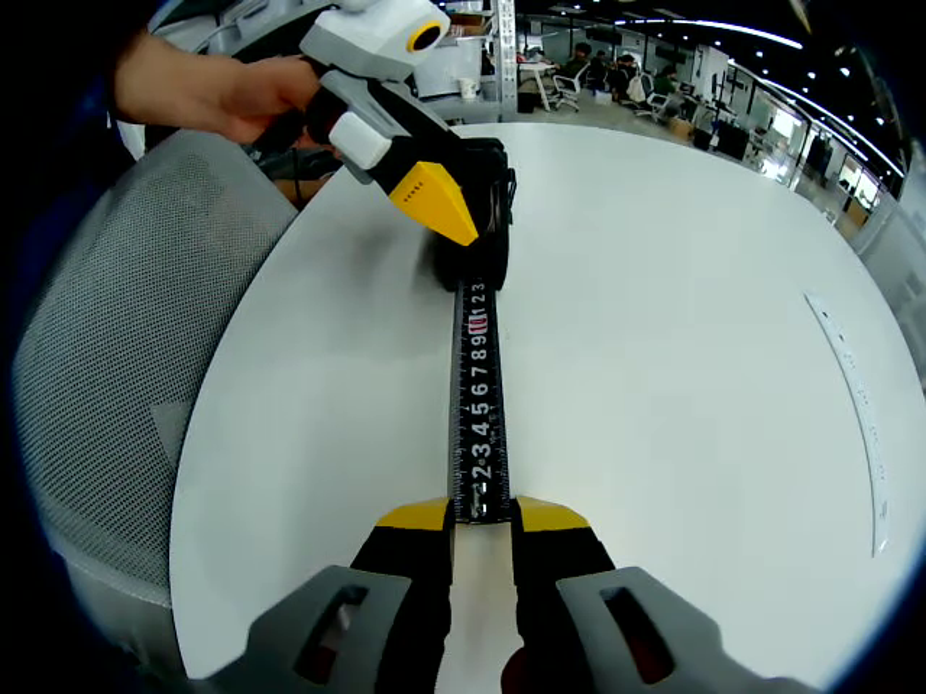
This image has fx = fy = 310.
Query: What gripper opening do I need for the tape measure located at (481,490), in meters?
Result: about 0.023m
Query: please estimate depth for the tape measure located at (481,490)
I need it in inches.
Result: about 4.5in
